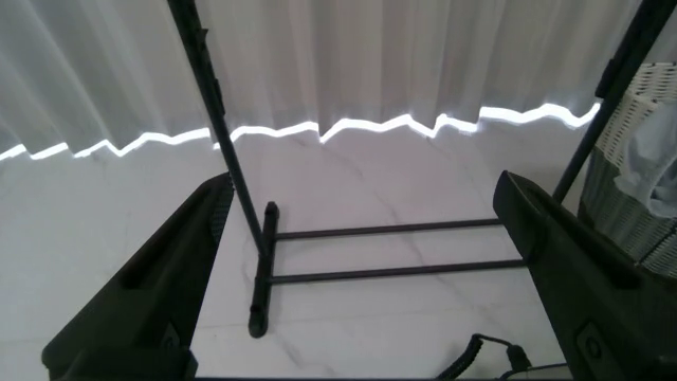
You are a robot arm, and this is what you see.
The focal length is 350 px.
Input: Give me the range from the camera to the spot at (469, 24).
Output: approx. 114.4 cm
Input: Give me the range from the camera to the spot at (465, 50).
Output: approx. 120.0 cm
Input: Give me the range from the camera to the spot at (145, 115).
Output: approx. 134.7 cm
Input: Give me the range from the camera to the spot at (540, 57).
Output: approx. 123.0 cm
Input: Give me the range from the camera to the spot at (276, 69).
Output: approx. 123.2 cm
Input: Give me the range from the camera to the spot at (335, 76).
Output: approx. 126.3 cm
